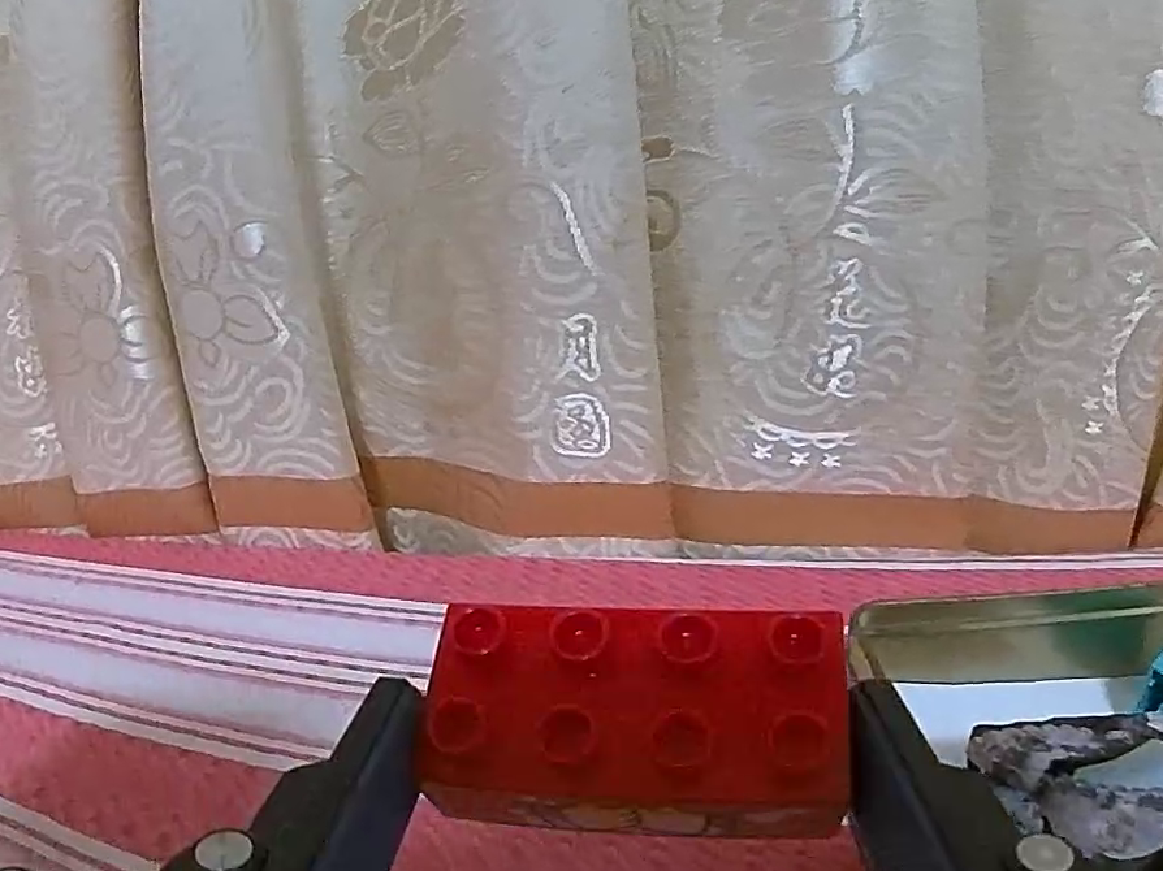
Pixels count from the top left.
the red studded brick at [636, 715] depth (mm) = 106
metal tin (x, y) = [1076, 624]
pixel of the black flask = no black flask in view
